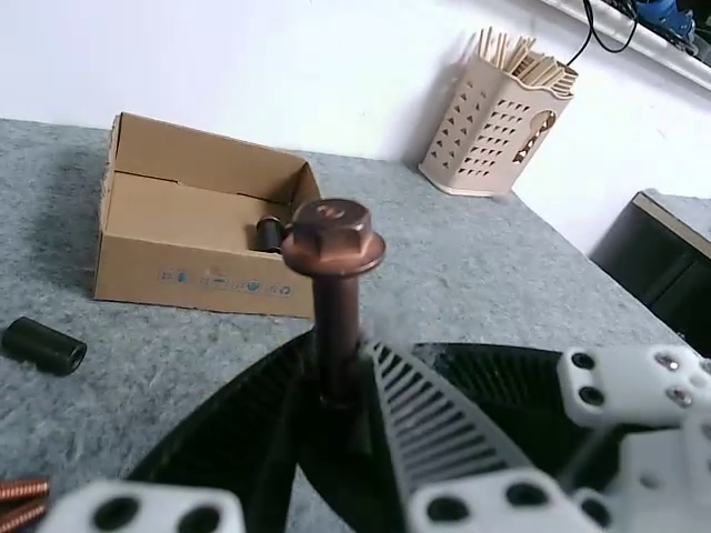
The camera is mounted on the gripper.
- Say the depth of point [644, 254]. Tell me briefly.
- Close to 119.0 cm.
- distance point [422, 298] and point [606, 235]
Tell me briefly.
- Approximately 83.3 cm.
- What's the distance to point [54, 222] from the camera position? Tell me briefly.
- Roughly 32.7 cm.
- Hey, which is nearer the camera, point [422, 298] or point [267, 325]? Tell me briefly.
- Point [267, 325] is in front.
